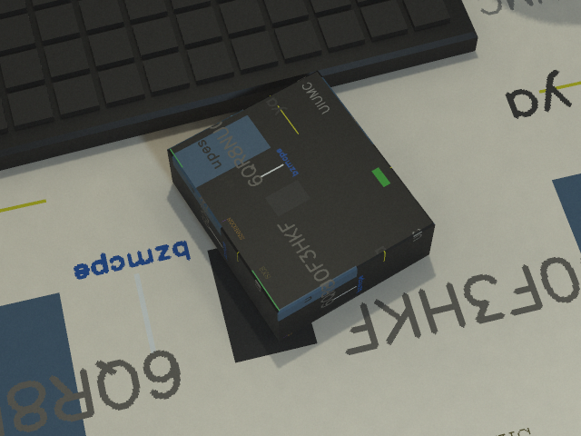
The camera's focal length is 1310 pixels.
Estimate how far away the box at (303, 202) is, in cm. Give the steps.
Physical size ≈ 8.6 cm
Edge pixels: (242, 110), (362, 291)
Size in the image = √((362 − 242)² + (291 − 110)²) = 217 px
Distance = focal length × physical size / size in the image = 1310 × 8.6 / 217 = 51.9 cm
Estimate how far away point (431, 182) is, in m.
0.54
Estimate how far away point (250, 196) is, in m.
0.50
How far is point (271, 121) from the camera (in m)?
0.52
